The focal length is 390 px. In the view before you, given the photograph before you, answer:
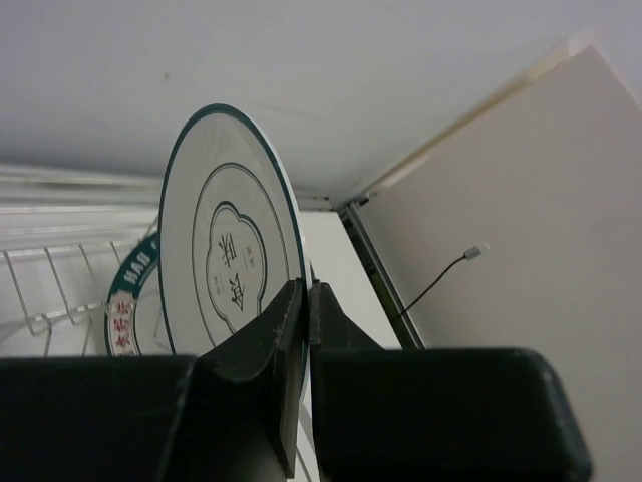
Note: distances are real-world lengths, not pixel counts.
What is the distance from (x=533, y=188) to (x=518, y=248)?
13.0 centimetres

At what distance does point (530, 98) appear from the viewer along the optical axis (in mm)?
816

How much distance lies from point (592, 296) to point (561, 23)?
0.514 m

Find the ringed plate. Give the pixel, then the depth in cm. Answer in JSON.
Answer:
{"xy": [226, 251], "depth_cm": 20.4}

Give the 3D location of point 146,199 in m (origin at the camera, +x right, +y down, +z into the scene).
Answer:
(-0.219, -0.052, 0.482)

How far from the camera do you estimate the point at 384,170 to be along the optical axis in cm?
99.0

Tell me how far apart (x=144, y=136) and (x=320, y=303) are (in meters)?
0.443

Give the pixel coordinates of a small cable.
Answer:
(472, 253)

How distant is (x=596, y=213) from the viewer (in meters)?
0.751

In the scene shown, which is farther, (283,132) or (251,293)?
(283,132)

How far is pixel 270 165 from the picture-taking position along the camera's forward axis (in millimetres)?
166

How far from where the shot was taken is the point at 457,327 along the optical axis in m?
0.914

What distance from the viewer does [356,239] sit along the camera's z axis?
1.056 meters

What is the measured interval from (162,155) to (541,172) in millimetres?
725

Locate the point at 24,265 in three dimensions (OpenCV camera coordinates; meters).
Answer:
(-0.272, 0.022, 0.353)

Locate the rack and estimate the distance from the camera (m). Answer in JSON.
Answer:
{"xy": [45, 291], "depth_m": 0.354}

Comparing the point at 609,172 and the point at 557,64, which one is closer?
the point at 609,172

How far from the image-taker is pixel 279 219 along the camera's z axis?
168mm

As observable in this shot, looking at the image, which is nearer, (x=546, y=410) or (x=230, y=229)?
(x=546, y=410)

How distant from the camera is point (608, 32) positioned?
73.7cm
